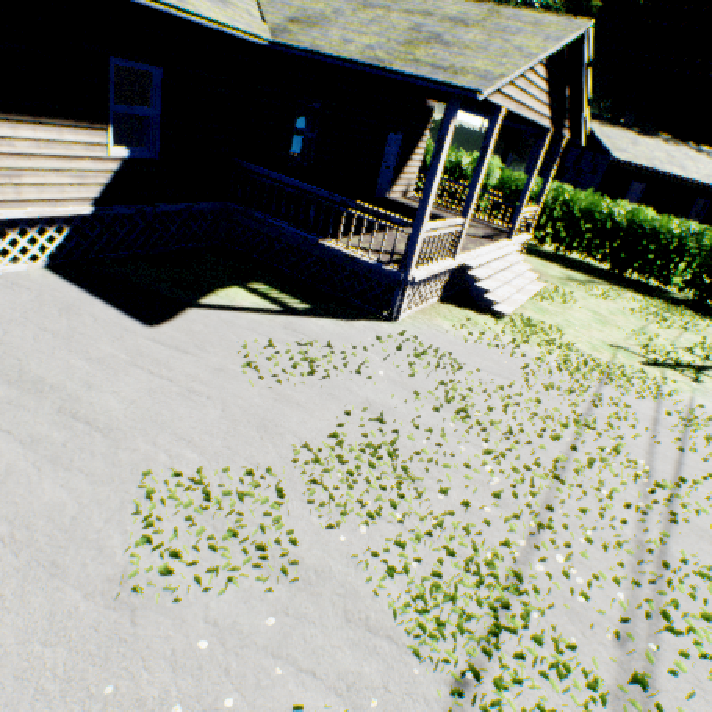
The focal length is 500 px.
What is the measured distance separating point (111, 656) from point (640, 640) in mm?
4638

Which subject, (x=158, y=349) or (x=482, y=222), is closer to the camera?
(x=158, y=349)

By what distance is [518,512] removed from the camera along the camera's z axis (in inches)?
235

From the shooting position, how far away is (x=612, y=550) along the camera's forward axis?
573 cm

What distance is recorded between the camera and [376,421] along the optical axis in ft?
23.2

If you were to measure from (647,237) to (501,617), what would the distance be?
19246 millimetres

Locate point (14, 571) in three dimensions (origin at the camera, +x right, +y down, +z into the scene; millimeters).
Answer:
(-2684, 1706, 4127)

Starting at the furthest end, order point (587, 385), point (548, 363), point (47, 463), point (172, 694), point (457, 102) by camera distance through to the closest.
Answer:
point (548, 363), point (587, 385), point (457, 102), point (47, 463), point (172, 694)

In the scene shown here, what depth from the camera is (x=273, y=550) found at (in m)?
4.79

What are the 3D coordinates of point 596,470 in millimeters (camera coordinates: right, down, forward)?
(3544, 1666, 7150)

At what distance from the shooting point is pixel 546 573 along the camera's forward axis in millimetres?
5183

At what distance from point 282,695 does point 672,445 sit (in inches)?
300

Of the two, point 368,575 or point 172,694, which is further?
point 368,575

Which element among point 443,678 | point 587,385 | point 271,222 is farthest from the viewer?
point 271,222

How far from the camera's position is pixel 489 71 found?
8.39m

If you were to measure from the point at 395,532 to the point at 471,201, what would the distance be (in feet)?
27.6

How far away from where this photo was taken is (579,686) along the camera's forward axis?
162 inches

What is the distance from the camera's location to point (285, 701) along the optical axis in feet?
12.0

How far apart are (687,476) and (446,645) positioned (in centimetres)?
550

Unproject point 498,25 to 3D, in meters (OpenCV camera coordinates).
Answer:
(3.12, -7.17, 10.67)

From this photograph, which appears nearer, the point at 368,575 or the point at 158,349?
the point at 368,575

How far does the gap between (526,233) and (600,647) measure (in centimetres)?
1548

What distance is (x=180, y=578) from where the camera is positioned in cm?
435
